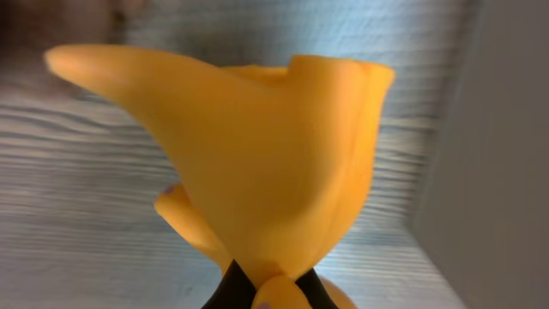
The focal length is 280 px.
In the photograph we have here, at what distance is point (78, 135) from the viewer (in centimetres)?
15.0

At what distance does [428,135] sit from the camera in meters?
0.151

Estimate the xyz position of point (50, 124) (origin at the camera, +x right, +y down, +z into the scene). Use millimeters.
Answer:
(-121, -17, 148)

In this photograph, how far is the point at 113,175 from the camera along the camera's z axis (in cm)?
15.8

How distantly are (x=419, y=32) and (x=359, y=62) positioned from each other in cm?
3.2

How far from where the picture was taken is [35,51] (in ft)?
0.445

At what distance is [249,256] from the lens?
0.071 m

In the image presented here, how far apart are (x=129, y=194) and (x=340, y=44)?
0.469ft

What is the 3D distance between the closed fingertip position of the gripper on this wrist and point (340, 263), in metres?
0.101

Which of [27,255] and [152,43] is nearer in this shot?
[152,43]

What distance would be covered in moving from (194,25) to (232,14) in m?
0.019

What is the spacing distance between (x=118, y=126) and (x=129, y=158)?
0.060 ft

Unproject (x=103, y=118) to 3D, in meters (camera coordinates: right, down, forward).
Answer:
(-0.092, -0.020, 0.147)

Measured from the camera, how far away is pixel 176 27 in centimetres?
13.3

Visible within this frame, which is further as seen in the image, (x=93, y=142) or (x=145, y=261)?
(x=145, y=261)

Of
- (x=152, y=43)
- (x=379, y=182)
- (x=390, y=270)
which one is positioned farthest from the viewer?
(x=390, y=270)

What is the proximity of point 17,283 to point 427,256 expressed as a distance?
0.884 ft

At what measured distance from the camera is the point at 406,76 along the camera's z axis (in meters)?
0.141

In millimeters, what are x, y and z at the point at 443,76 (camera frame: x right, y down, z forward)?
(86, -40, 140)

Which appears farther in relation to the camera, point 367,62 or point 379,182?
point 379,182

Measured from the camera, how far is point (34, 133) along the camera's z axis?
5.90 inches

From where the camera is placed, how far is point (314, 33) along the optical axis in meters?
0.134

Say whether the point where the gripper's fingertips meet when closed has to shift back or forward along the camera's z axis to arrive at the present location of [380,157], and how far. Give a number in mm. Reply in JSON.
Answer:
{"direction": "forward", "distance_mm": 60}

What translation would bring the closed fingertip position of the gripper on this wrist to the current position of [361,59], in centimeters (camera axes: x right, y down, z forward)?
(4.4, -8.1, 4.3)

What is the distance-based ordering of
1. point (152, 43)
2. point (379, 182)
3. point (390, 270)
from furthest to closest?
point (390, 270)
point (379, 182)
point (152, 43)

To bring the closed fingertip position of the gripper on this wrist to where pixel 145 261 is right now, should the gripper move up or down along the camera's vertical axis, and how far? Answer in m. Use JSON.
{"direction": "down", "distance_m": 0.034}

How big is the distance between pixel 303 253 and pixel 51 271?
196 mm
